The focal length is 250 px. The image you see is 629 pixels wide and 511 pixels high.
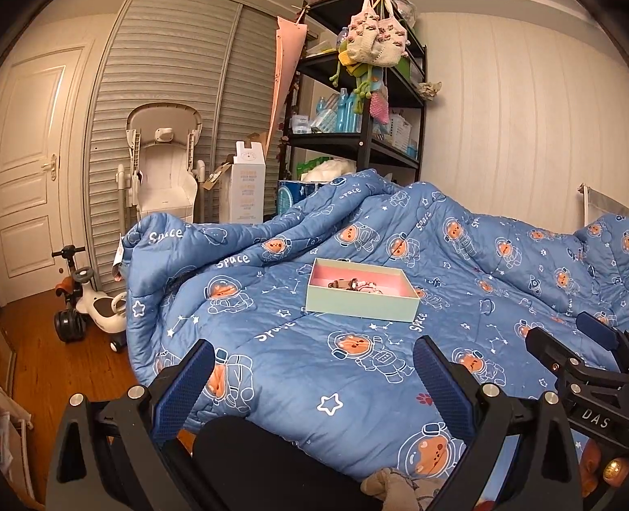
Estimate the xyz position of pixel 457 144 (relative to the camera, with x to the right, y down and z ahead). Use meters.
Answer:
(0.930, -0.737, 1.314)

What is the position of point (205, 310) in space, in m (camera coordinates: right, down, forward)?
(-0.175, 0.087, 0.366)

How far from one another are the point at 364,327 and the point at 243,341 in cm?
19.5

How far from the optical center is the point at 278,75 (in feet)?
2.940

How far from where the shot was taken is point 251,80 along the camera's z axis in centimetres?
153.6

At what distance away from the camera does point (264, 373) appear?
0.265 meters

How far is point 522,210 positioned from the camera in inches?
43.92

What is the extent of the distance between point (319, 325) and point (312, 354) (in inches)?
2.93

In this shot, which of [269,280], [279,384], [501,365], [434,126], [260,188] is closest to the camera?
[279,384]

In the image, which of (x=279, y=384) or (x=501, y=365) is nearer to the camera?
(x=279, y=384)

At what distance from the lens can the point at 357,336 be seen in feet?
1.199

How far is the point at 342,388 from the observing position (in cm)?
25.0

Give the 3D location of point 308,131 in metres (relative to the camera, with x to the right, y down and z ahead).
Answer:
(-0.030, -0.621, 1.140)

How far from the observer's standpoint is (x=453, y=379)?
7.1cm

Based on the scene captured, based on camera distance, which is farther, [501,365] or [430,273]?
[430,273]

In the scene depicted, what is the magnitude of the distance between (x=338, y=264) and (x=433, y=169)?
1.330 m

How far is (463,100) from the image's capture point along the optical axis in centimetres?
119.6

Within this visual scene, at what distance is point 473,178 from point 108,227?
2250mm

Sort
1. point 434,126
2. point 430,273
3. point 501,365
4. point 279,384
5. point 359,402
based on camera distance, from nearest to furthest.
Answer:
point 359,402, point 279,384, point 501,365, point 430,273, point 434,126

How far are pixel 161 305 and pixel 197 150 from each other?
4.561ft

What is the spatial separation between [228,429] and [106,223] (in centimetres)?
145.8

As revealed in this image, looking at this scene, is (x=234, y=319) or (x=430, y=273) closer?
(x=234, y=319)

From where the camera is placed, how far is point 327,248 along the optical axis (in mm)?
645
